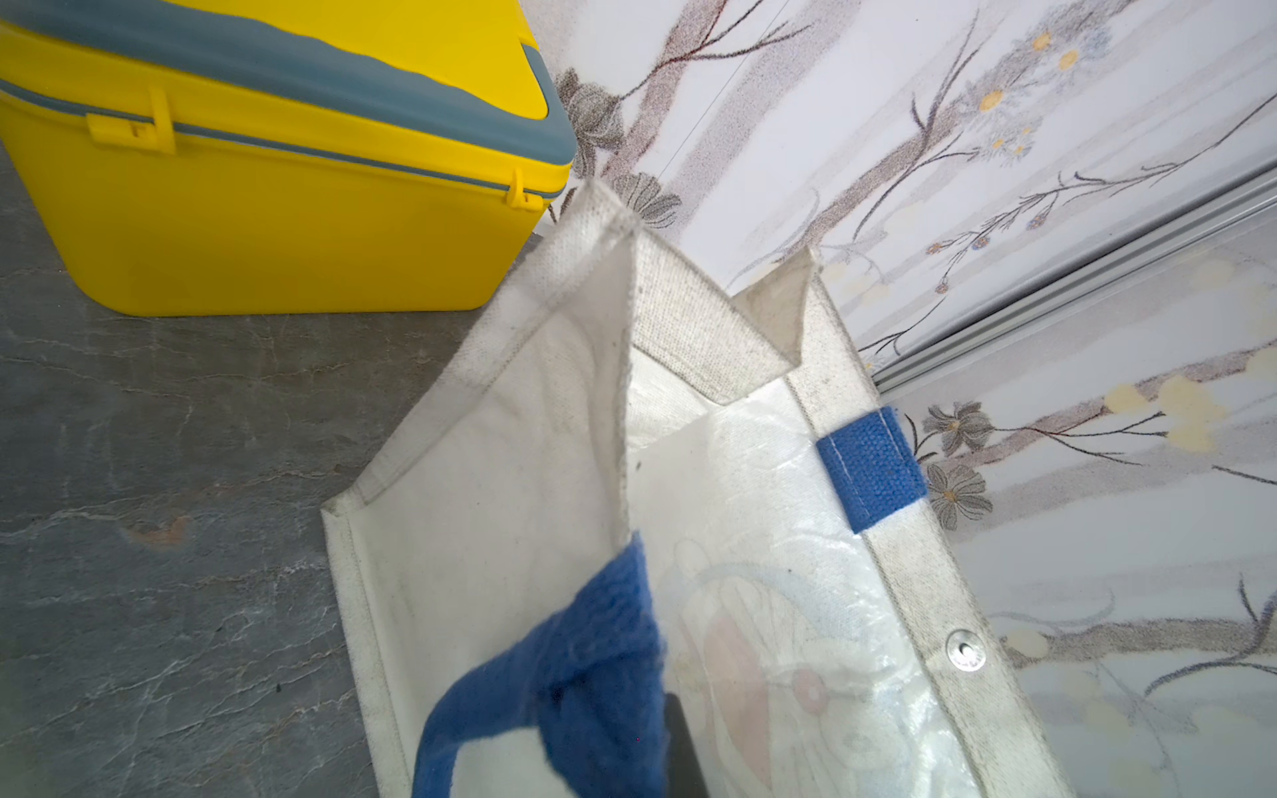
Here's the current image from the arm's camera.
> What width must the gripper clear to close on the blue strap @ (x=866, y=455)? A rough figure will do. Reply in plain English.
0.04 meters, roughly.
